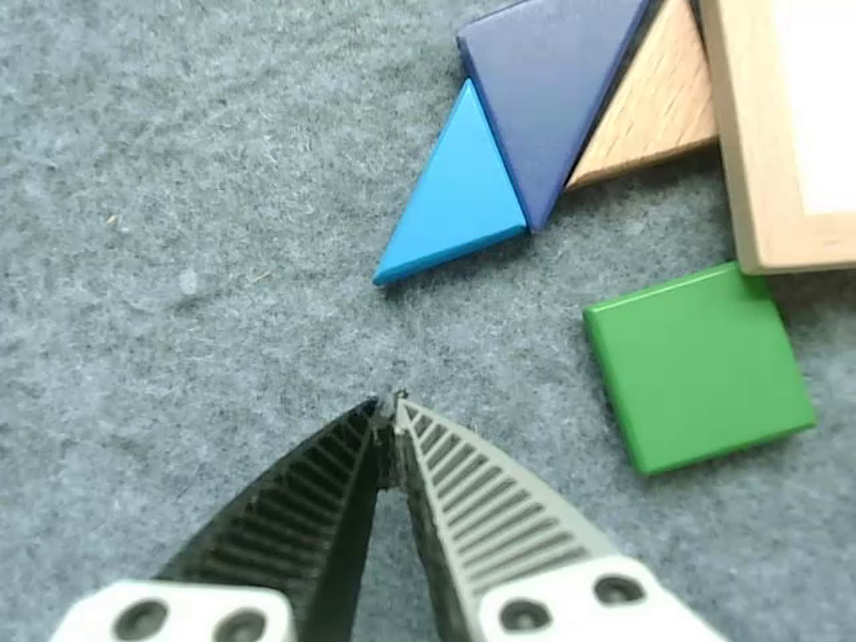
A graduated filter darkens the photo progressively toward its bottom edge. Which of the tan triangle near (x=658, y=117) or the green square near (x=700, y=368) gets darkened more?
the green square
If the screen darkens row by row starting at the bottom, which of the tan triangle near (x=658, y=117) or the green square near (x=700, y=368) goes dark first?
the green square
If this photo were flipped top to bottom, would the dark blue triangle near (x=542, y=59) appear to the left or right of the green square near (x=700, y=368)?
left
